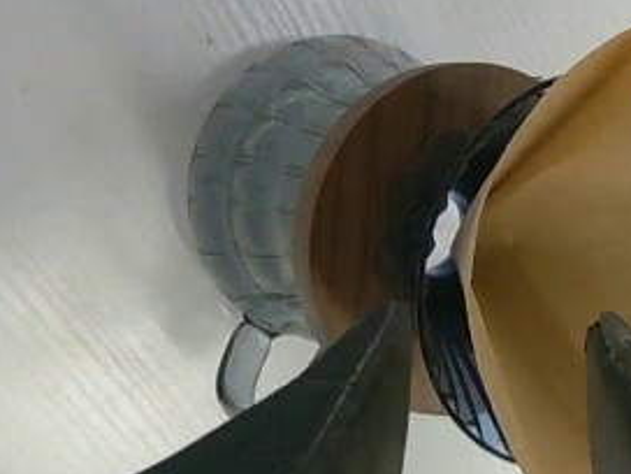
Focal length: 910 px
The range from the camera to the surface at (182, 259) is 33.1 centimeters.
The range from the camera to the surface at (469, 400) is 18.6 centimeters.
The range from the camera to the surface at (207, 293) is 33.7 centimeters.
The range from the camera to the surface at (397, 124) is 23.8 centimeters.
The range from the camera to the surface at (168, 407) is 33.9 centimeters.
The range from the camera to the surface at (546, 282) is 19.5 centimeters.
